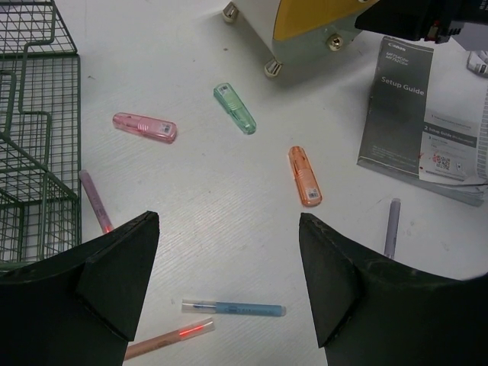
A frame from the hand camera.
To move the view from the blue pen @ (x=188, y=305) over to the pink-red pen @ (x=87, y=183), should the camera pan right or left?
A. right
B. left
B.
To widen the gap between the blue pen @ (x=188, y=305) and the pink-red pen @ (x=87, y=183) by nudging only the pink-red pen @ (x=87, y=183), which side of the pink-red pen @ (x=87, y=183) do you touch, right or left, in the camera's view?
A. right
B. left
A.
